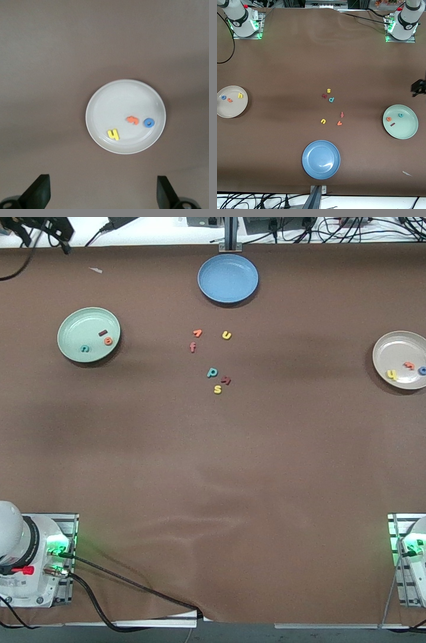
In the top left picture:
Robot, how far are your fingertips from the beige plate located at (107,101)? 30.4 cm
